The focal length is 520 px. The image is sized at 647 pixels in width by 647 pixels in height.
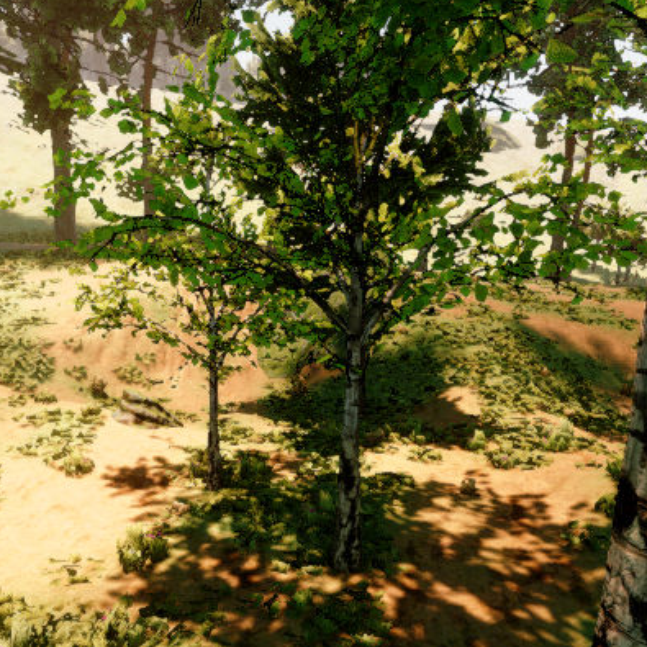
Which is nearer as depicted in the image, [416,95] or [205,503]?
[416,95]

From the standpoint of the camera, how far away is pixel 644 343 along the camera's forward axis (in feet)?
12.5

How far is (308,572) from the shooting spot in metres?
6.83

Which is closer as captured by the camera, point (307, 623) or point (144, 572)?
point (307, 623)

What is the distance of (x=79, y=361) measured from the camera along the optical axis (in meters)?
16.6

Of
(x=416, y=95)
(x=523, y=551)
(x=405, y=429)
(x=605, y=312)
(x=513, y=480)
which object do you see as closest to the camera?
(x=416, y=95)

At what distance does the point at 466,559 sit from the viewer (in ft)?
24.5

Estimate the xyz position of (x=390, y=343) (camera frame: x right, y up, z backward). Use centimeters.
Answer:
(231, -77, -1924)

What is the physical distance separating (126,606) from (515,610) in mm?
4680

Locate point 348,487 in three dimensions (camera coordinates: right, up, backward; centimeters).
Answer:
(30, -219, -689)

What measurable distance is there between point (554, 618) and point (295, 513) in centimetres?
392

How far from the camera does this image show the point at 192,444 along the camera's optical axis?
11455mm

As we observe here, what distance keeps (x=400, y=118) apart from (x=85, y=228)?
117 feet

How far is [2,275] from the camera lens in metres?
21.5

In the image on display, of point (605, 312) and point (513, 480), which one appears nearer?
point (513, 480)

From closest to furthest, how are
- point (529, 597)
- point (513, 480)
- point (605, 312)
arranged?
point (529, 597), point (513, 480), point (605, 312)

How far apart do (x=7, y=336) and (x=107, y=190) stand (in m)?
36.6

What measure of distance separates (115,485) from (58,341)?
9.33 meters

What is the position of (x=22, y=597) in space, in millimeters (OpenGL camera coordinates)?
(-3740, -3394, -5928)

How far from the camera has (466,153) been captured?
41.7 ft

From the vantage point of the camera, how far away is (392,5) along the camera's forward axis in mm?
4103

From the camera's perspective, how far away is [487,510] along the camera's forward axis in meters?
9.22

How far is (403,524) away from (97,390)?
1150 cm
